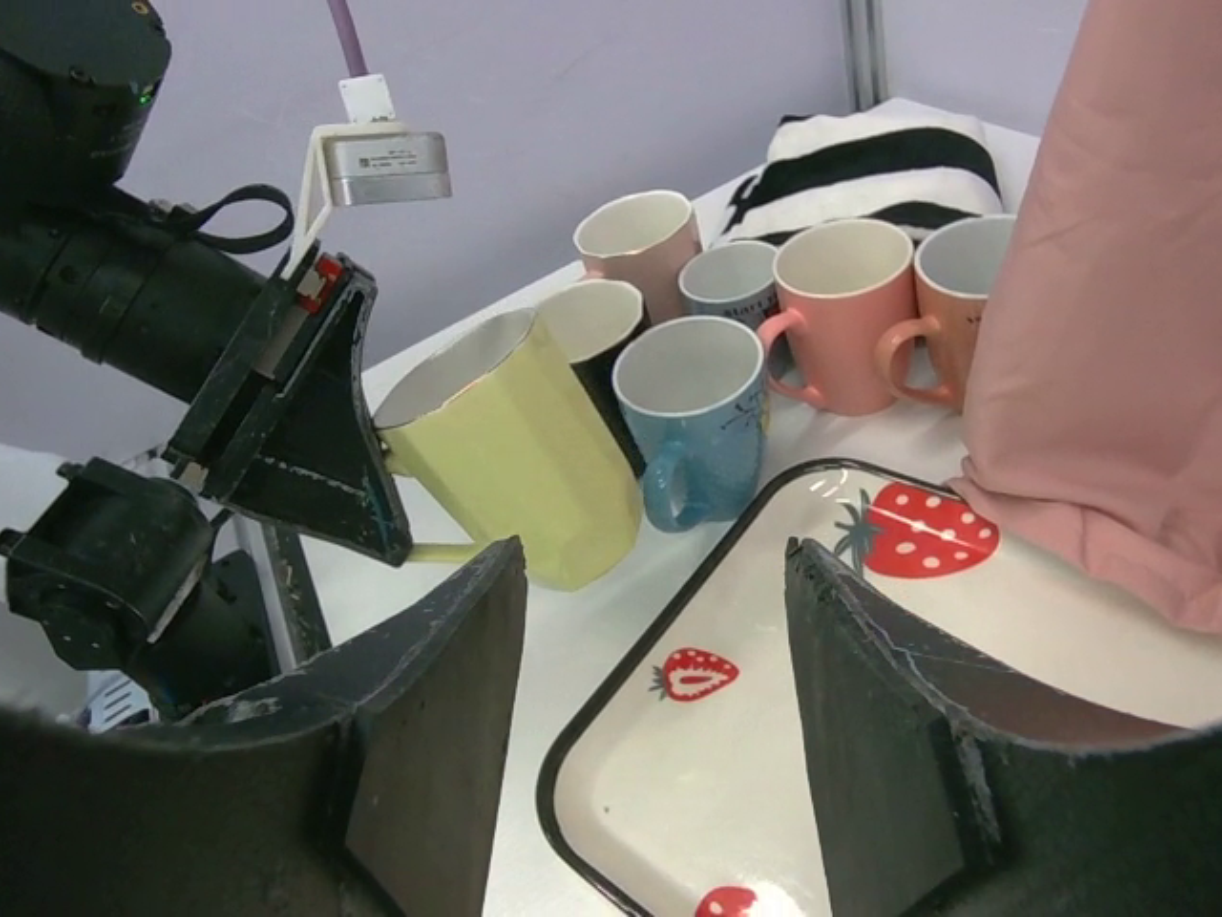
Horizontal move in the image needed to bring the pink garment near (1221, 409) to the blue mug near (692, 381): left.
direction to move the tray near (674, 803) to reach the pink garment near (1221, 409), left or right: right
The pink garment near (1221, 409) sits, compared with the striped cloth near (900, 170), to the right in the photo.
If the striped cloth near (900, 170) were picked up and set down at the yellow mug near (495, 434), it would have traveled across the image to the left.
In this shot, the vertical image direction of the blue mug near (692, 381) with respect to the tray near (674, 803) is up.
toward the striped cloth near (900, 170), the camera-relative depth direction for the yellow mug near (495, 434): farther
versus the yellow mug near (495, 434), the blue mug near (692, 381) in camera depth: farther
